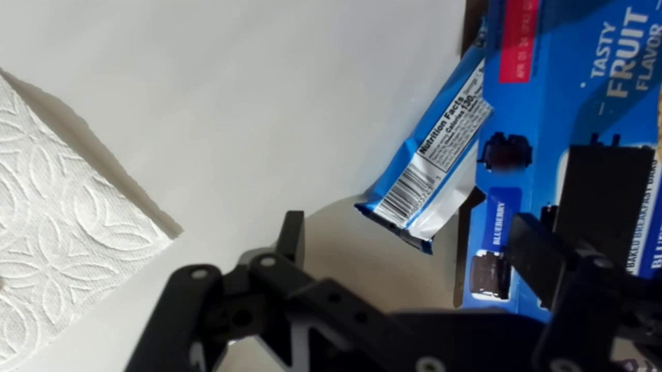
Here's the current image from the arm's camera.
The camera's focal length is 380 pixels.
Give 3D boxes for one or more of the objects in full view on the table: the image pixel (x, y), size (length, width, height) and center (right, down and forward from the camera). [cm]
- blue snack bar wrapper: [432, 173]; [10.8, 4.4, 3.1]; [6.2, -2.0, 20.0] cm

